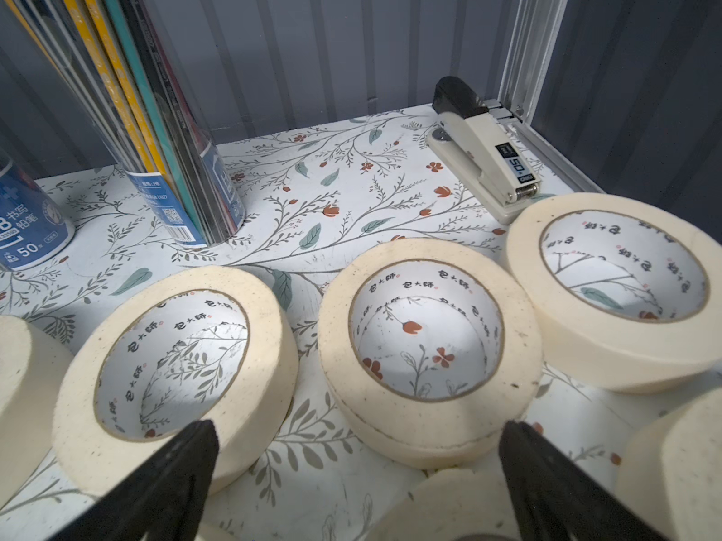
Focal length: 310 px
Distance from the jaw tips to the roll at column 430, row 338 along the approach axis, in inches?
4 inches
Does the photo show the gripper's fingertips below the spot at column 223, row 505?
No
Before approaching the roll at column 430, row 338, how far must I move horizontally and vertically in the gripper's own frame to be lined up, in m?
Right: 0.04 meters, down: 0.04 meters
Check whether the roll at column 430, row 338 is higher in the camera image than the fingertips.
Yes
